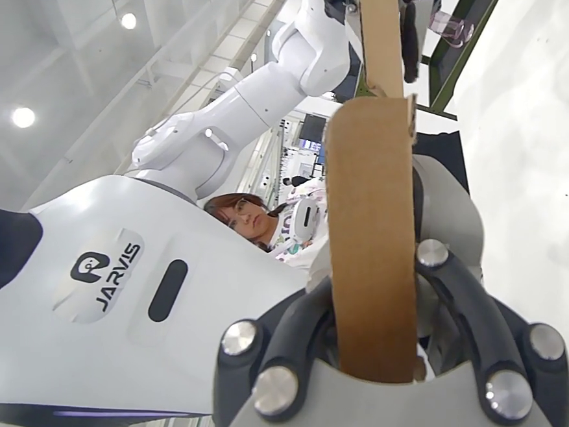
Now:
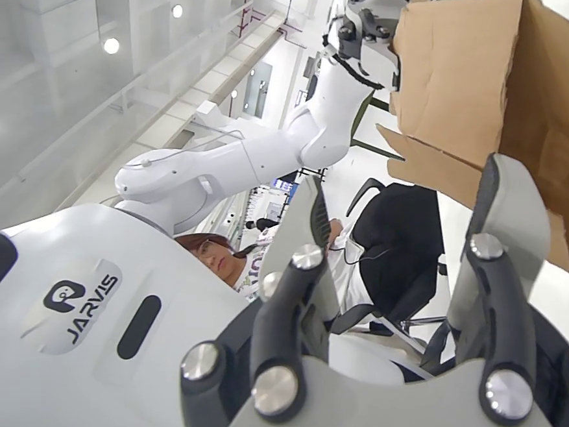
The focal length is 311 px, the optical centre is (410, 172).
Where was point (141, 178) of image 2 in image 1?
[156, 146]
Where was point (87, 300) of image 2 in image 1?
[112, 269]
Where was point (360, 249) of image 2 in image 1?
hidden
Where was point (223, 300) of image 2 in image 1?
[250, 260]
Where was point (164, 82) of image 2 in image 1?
[185, 52]
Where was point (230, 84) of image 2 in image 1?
[248, 47]
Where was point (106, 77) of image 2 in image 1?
[129, 53]
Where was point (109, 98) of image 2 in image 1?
[136, 74]
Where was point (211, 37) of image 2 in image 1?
[224, 0]
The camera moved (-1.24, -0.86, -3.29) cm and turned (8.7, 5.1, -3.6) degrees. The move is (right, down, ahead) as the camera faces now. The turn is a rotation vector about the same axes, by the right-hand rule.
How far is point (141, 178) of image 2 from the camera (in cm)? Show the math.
Match in image 1: (156, 146)
Lens distortion: too large to triangulate
Depth ≈ 45.8 cm
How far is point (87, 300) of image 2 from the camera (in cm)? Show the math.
Match in image 1: (112, 269)
Lens distortion: too large to triangulate
Depth ≈ 28.2 cm
